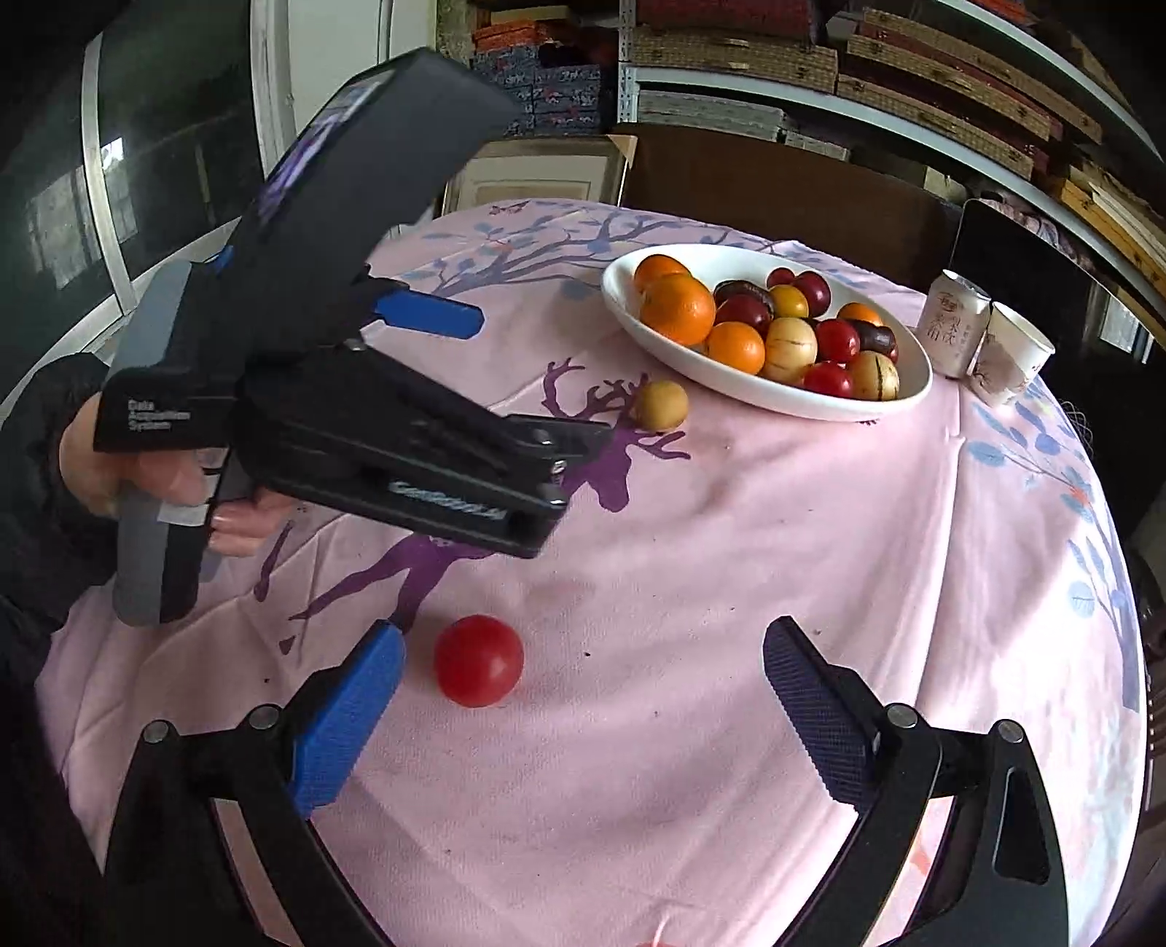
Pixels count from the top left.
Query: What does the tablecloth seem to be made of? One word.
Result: Fabric
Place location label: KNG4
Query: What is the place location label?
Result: KNG4
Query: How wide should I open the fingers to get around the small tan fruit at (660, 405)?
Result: approximately 2.9 centimetres
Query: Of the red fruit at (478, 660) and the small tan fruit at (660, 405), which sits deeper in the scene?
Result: the small tan fruit
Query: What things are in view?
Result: Fruit, white dish, can, paper cup, grippers, shelves
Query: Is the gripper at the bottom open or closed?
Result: Open
